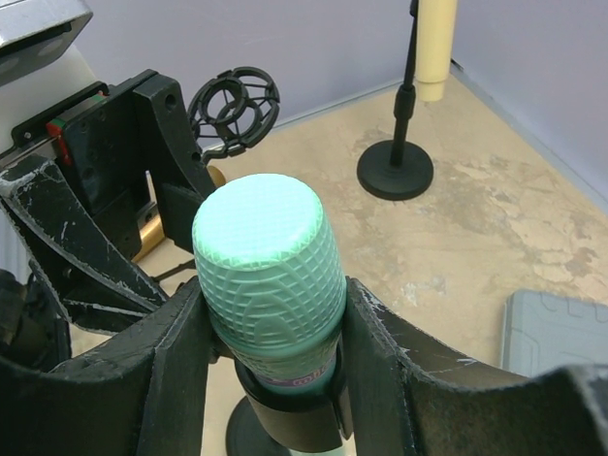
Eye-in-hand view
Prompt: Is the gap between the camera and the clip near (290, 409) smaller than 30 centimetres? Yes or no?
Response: Yes

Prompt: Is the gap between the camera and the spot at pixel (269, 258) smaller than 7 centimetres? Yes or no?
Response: No

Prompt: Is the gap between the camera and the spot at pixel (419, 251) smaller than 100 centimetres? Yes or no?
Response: Yes

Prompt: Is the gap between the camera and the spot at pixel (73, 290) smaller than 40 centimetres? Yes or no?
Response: Yes

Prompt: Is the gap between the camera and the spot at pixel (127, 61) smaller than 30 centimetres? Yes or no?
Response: No

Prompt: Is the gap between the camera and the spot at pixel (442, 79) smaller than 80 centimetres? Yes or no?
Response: Yes

